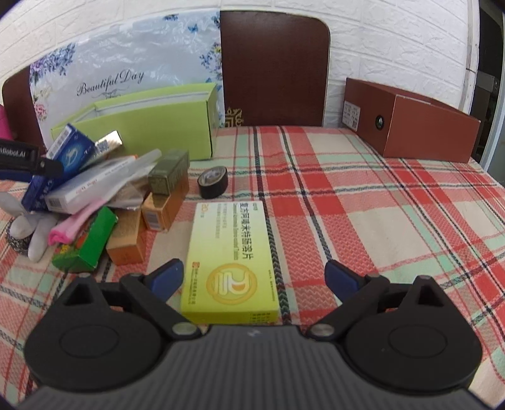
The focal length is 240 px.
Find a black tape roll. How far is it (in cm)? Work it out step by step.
Position in the image: (212, 183)
Endpoints: (198, 186), (228, 179)
Size in the image = √((228 − 198)² + (186 − 179)²) = 31 px
True size ≈ 3.7 cm
Depth = focal length × true size ÷ size in the image = 240 × 3.7 ÷ 31 = 28.6 cm
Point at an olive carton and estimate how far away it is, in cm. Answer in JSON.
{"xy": [167, 172], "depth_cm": 21.4}
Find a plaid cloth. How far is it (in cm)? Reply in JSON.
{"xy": [362, 196], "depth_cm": 27.2}
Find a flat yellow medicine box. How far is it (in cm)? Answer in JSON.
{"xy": [230, 259], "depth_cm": 17.5}
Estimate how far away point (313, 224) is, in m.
0.236
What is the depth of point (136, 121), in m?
0.282
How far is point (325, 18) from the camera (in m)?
0.352
